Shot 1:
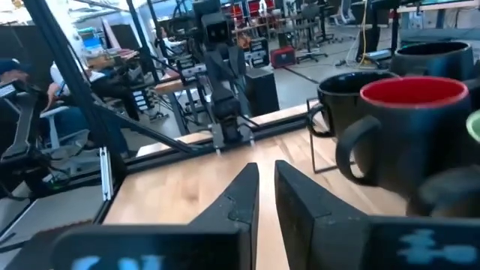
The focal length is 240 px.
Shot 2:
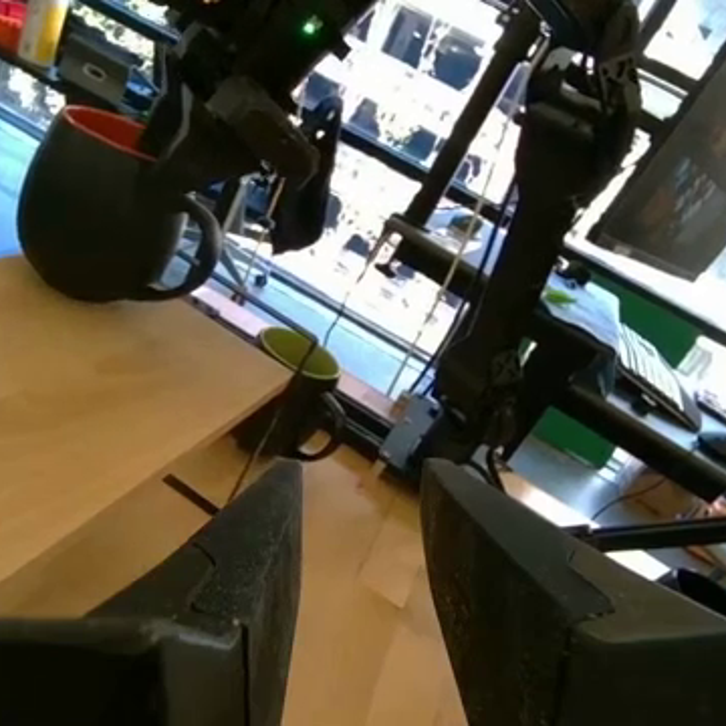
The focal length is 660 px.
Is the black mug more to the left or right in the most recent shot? left
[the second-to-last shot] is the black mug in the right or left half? right
